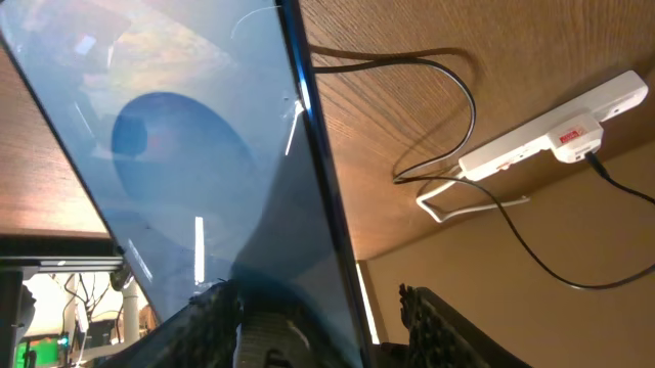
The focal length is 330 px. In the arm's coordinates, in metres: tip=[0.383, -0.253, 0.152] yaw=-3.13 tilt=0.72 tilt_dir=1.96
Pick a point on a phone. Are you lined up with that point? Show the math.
Phone: at (171, 82)
Going straight down, the gripper lands at: (324, 302)
Offset right in the image ≈ -0.019 m
Offset up in the image ≈ 0.047 m
Image right, in the arm's axes = (cos(yaw), sin(yaw)) = (cos(-3.13), sin(-3.13)) = (-1.000, -0.012)
Image up, in the arm's axes = (-sin(yaw), cos(yaw)) = (0.012, -1.000)
Move = offset right × image right + offset up × image up = -0.019 × (-1.000, -0.012) + 0.047 × (0.012, -1.000) = (0.020, -0.047) m
Target = tip + move = (0.383, -0.253) + (0.020, -0.047) = (0.403, -0.300) m
Length of the move = √(0.020² + (-0.047)²) = 0.051 m
Lined up (within 0.02 m)? 0.051 ≥ 0.02, so no
